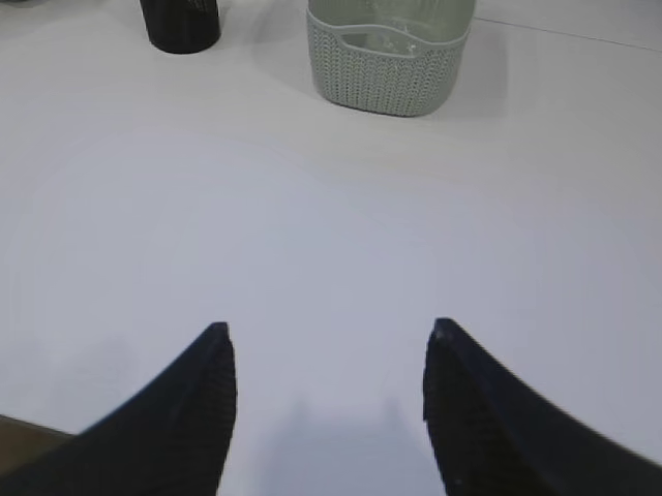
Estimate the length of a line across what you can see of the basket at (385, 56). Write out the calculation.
Real span ≈ 14.0 cm
Opposite edges: (310, 58), (460, 58)
Span in pixels = 460 − 310 = 150 px
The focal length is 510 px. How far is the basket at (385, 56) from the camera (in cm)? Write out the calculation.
Distance from the camera = focal length × real span / span in pixels = 510 × 14.0 / 150 = 47.6 cm
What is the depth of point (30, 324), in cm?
35.0
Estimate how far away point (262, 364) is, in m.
0.342
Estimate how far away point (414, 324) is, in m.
0.366
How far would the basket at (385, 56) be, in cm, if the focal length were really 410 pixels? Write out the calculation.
Distance from the camera = focal length × real span / span in pixels = 410 × 14.0 / 150 = 38.3 cm
